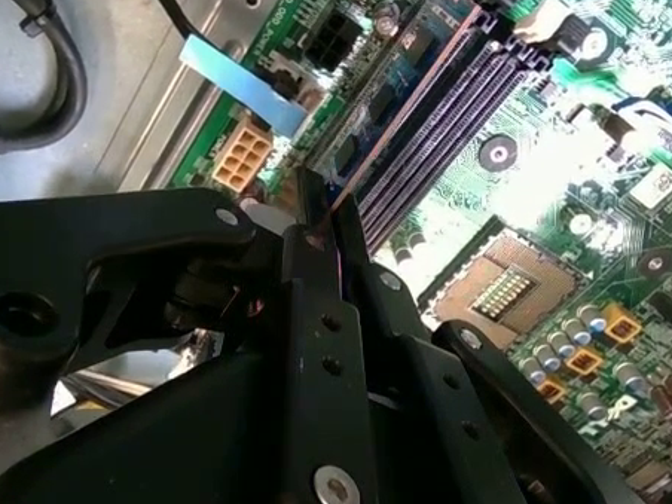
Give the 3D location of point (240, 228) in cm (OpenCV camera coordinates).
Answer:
(-1.9, -0.5, 11.3)

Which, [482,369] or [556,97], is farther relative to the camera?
[556,97]

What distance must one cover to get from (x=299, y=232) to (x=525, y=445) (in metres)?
0.060

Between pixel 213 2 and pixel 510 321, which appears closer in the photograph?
pixel 213 2

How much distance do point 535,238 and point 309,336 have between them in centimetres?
13.3

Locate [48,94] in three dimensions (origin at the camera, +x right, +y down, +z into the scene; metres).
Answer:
(-0.089, -0.049, 0.173)

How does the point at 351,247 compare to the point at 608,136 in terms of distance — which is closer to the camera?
the point at 351,247

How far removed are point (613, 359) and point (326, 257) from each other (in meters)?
0.159

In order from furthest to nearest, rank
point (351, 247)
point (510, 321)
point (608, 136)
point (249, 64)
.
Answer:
point (510, 321) > point (608, 136) > point (249, 64) > point (351, 247)

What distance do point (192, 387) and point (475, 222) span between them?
136 millimetres

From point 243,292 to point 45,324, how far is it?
47mm

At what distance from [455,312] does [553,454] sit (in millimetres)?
115

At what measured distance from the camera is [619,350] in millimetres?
232

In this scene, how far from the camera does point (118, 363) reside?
9.00 inches

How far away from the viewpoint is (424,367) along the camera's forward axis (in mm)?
96

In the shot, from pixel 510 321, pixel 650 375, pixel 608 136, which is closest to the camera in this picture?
pixel 608 136

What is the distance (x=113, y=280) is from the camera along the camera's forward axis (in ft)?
0.294

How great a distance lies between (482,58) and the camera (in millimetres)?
160

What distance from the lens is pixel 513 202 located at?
19.3 cm

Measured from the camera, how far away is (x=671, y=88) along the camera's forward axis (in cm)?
17.7

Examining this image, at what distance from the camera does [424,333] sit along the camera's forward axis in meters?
0.119

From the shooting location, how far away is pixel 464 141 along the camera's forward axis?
17.3 centimetres

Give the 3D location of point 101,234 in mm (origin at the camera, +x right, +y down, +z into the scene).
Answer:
(-36, -3, 87)
